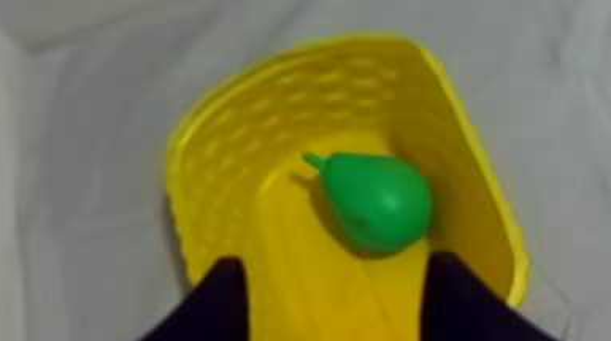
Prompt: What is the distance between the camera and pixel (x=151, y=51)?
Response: 0.607 m or so.

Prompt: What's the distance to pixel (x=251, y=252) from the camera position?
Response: Estimated at 0.473 m.

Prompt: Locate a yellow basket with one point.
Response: (x=476, y=203)

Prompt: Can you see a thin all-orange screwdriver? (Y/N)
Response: N

